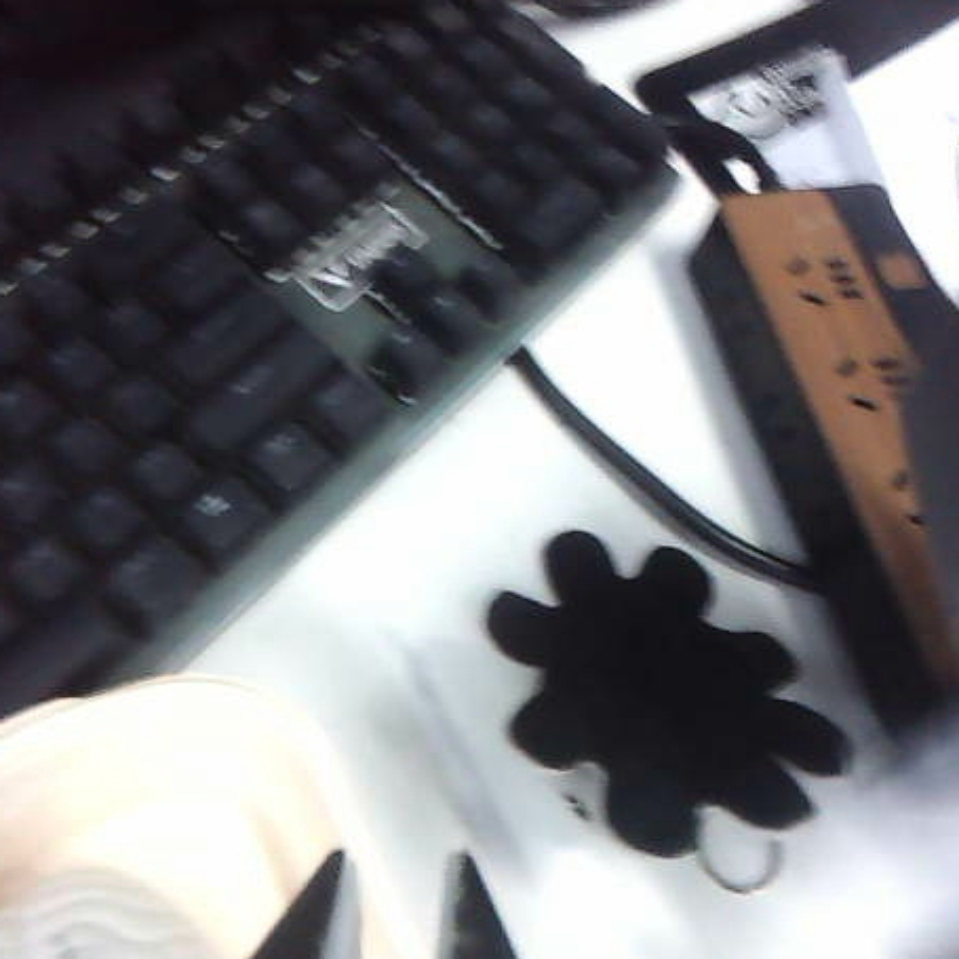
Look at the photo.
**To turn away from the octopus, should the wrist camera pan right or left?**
left

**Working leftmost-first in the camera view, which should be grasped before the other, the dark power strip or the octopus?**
the octopus

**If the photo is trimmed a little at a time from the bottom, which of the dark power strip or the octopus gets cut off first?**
the octopus

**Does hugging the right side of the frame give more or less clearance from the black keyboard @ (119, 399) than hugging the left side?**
more

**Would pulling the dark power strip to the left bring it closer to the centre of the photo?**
yes

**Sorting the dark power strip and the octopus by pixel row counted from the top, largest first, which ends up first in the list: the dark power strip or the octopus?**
the octopus

